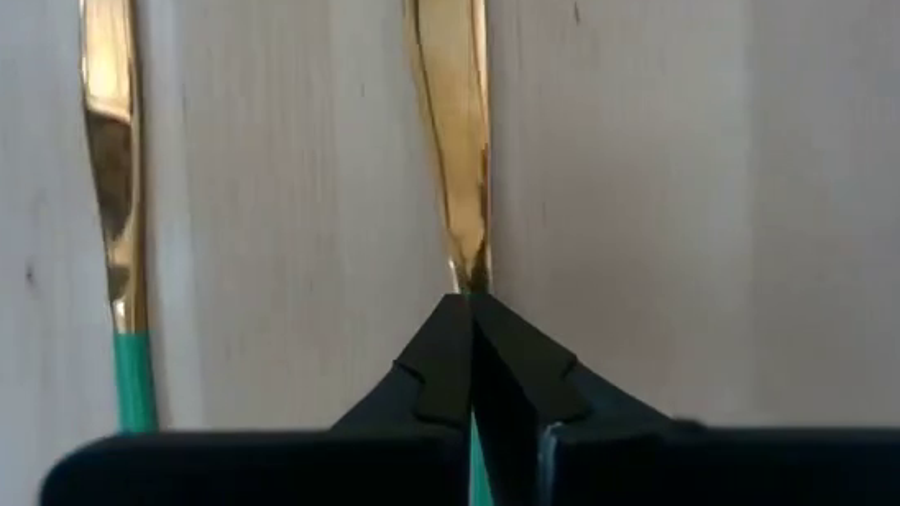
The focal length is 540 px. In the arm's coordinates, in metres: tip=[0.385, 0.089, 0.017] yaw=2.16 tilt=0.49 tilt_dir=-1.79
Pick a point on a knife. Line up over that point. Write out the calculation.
Knife: pixel (452, 120)
Going straight down, the gripper lands at: (489, 310)
Gap right in the picture ≈ -0.007 m
Gap up in the picture ≈ 0.045 m
Picture right, in the arm's axes = (cos(yaw), sin(yaw)) = (cos(2.16), sin(2.16)) = (-0.556, 0.831)
Picture up, in the arm's axes = (-sin(yaw), cos(yaw)) = (-0.831, -0.556)
Move = gap right × picture right + gap up × picture up = -0.007 × (-0.556, 0.831) + 0.045 × (-0.831, -0.556) = (-0.034, -0.031) m
New position = tip + move = (0.385, 0.089) + (-0.034, -0.031) = (0.351, 0.058) m
Length of the move = √((-0.034)² + (-0.031)²) = 0.046 m
Lined up already (within 0.02 m)? 0.046 ≥ 0.02, so no
